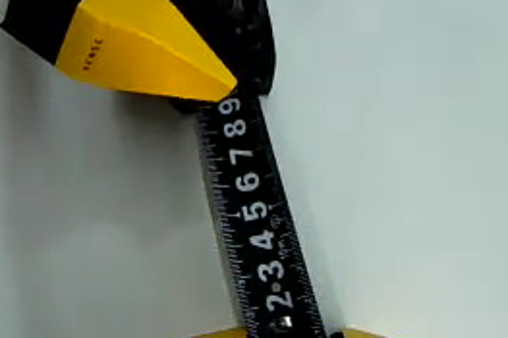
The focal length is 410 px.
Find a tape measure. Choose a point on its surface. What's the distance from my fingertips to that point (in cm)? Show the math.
Where the fingertips would meet: at (306, 314), depth: about 12.5 cm
Tape measure: at (255, 225), depth: about 11.4 cm
Forward = object depth - fingertip depth = 11.4 - 12.5 = -1.1 cm
Right of the fingertips: about -1.5 cm
Down from the fingertips: about -3.4 cm
Straight-line distance = sqrt(forward^2 + right^2 + down^2) = sqrt((-1.1)^2 + (-1.5)^2 + (-3.4)^2) = 3.9 cm
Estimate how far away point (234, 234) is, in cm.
11.3
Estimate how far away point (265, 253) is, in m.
0.111
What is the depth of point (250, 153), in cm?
12.0
